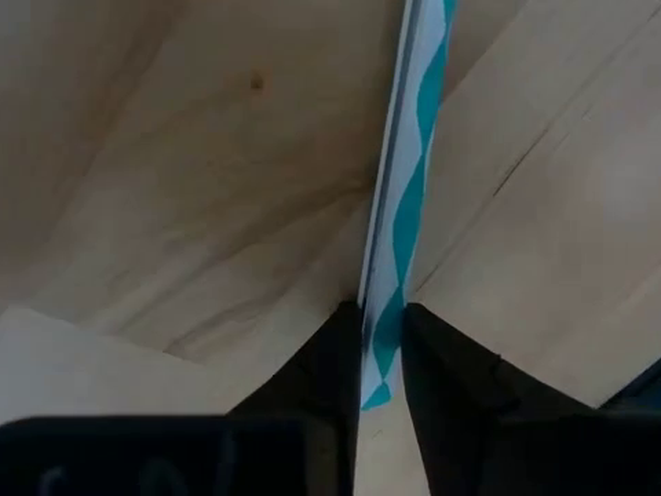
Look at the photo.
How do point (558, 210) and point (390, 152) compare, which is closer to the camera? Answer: Should be point (390, 152).
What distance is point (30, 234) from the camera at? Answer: Roughly 8.0 cm.
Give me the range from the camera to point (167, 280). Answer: It's 9.2 cm away.
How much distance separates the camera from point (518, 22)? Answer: It's about 7.9 cm away.
